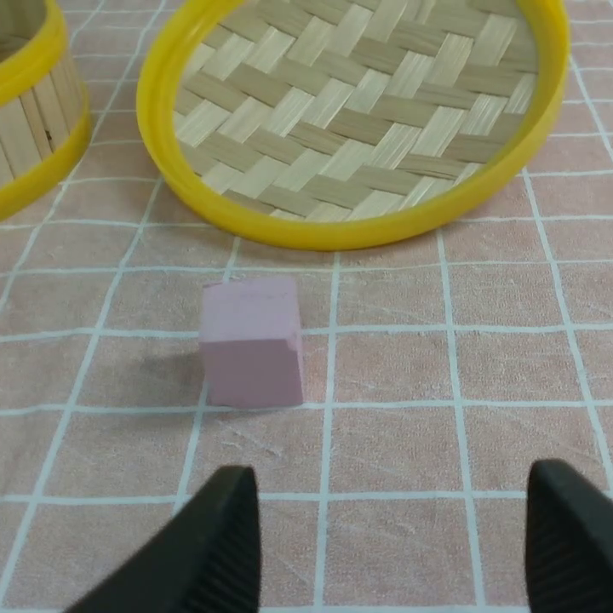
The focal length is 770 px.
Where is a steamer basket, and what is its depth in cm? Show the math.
Location: (344, 116)
Edge pixels: (140, 125), (552, 125)
Size in pixels = 552 - 140 = 412 px
Real size ≈ 21.7 cm
Distance from the camera = focal length * real size / size in pixels = 770 * 21.7 / 412 = 40.6 cm
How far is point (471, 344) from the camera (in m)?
0.306
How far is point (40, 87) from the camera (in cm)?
38.3
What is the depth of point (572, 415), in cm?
27.6
